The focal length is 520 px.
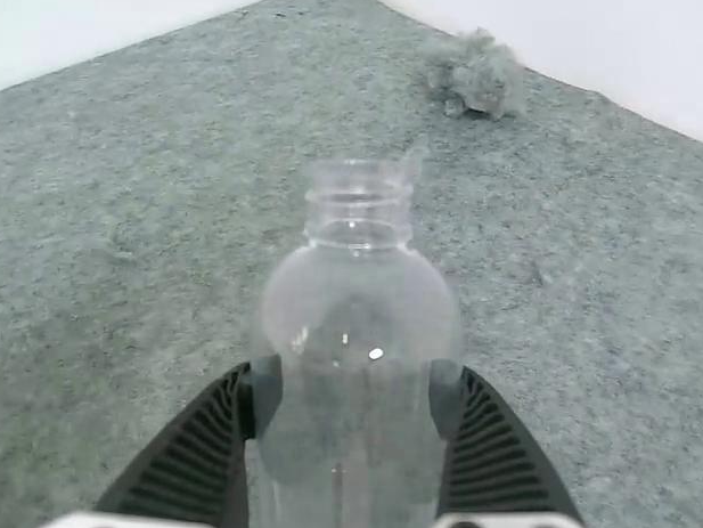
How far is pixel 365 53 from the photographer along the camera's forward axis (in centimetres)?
34.3

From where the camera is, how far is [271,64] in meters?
0.33

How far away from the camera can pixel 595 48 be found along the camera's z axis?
1.025 ft

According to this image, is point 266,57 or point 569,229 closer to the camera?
point 569,229

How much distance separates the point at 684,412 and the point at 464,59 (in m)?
0.21

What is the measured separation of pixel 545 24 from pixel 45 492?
0.36 meters

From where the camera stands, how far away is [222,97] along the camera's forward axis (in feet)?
1.02

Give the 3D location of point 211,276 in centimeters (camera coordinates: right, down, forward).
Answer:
(-6.3, 0.6, 23.2)

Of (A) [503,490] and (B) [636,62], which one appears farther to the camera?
(B) [636,62]

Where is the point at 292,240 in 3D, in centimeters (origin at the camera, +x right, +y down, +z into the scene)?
(-2.8, -1.1, 24.4)

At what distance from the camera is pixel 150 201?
26.0 centimetres

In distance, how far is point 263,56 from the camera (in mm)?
339

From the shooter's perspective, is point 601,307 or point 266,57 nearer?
point 601,307

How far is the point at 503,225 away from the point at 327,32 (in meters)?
0.20

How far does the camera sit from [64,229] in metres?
0.25

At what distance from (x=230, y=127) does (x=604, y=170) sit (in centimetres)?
20.4

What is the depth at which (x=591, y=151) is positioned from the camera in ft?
0.92
